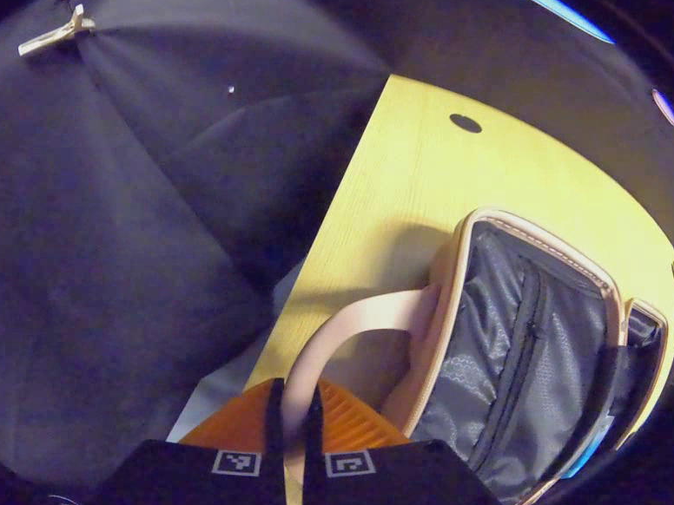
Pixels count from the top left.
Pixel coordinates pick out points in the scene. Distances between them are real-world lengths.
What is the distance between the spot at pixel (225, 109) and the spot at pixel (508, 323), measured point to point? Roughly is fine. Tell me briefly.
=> 47cm or so.
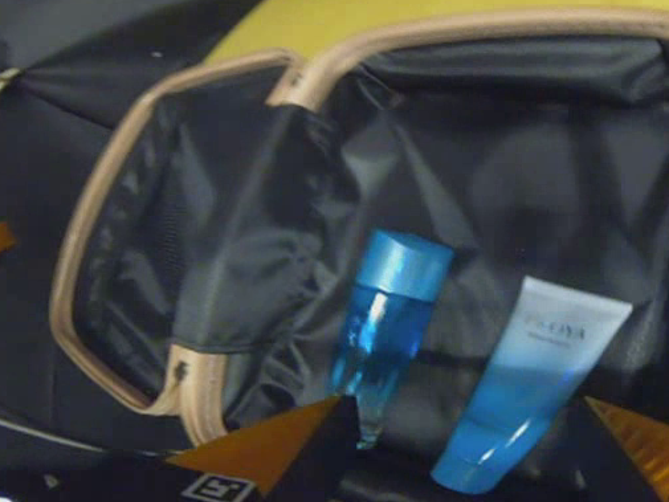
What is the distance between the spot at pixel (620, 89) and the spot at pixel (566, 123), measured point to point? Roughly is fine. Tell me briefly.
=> 4cm or so.
